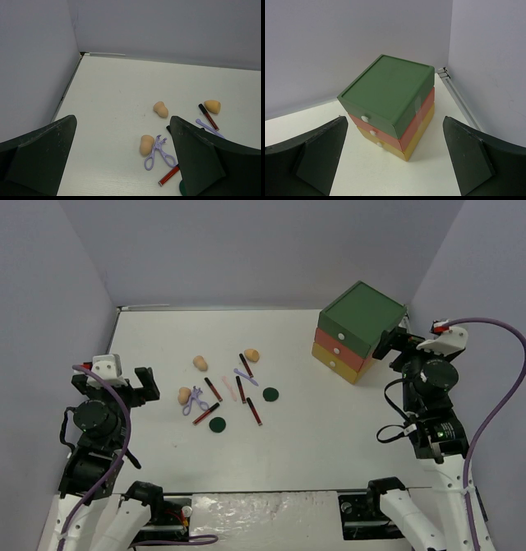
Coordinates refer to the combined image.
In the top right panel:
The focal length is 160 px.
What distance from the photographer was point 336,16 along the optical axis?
0.50 metres

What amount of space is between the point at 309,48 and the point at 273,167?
0.59 metres

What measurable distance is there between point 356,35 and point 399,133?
1.256 feet

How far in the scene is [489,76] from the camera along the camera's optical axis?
0.46 metres

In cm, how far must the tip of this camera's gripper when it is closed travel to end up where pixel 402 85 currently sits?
26.0

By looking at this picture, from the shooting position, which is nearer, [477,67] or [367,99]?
[367,99]

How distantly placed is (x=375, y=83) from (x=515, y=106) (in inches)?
14.03

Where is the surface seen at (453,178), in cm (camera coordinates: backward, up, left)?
(-43.7, -22.3, -16.5)

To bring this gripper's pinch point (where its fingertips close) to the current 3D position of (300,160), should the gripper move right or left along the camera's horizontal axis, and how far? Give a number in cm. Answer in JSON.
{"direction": "left", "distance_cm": 4.6}

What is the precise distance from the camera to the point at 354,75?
27.09 inches

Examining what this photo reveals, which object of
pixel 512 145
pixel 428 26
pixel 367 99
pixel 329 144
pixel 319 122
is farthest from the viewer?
pixel 319 122

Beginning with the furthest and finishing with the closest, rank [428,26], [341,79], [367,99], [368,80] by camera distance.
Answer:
[341,79] → [428,26] → [368,80] → [367,99]

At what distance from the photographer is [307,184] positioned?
3.35 inches

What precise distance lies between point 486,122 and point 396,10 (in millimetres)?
476

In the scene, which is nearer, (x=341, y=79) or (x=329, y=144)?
(x=329, y=144)

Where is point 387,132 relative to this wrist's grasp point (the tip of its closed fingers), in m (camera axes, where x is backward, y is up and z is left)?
(-0.239, -0.064, 0.017)

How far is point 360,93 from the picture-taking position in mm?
414

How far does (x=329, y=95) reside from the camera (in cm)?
74.8

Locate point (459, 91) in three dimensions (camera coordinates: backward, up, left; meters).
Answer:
(-0.651, 0.023, -0.265)

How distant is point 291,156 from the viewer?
2.82 inches

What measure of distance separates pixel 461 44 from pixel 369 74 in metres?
0.35

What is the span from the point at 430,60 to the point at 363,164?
1.625 ft

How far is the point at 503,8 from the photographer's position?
1.145 ft

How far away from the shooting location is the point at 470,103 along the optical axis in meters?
0.60

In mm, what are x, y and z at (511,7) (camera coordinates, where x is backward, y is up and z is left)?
(-329, 185, -243)

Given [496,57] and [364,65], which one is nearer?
[496,57]

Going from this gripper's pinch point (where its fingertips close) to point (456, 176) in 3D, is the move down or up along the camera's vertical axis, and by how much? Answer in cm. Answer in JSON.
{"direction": "down", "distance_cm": 3.7}
